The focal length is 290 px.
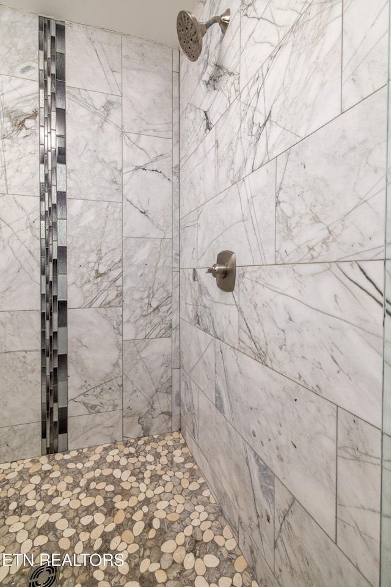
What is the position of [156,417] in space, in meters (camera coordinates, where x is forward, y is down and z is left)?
(1.70, 0.74, 0.23)

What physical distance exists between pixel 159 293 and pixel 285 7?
1.26 m

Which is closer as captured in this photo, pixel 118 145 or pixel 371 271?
pixel 371 271

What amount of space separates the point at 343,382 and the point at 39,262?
1.45 meters

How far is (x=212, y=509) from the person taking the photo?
1.16 metres

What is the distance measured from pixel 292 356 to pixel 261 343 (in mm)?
142

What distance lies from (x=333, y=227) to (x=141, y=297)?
1227 mm

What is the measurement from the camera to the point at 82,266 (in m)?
1.52

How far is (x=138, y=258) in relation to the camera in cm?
161

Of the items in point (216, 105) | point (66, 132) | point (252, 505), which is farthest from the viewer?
point (66, 132)

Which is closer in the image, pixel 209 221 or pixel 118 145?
pixel 209 221

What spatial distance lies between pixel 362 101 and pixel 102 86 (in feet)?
4.88

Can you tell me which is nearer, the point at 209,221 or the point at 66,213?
the point at 209,221

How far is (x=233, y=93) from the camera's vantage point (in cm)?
98

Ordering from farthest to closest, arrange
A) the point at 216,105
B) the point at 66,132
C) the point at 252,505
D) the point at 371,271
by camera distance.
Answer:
the point at 66,132
the point at 216,105
the point at 252,505
the point at 371,271

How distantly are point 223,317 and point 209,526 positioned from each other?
0.79 metres

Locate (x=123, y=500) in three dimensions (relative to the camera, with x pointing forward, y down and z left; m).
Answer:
(1.22, 0.88, 0.31)

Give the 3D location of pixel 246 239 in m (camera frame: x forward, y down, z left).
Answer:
(0.90, -0.17, -0.16)

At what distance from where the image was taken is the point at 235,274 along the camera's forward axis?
0.96 metres

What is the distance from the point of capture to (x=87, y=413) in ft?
5.15

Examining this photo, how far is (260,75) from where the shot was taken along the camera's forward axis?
812 millimetres

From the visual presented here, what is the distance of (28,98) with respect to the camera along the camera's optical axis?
1406 millimetres

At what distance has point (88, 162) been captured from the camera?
1.50m
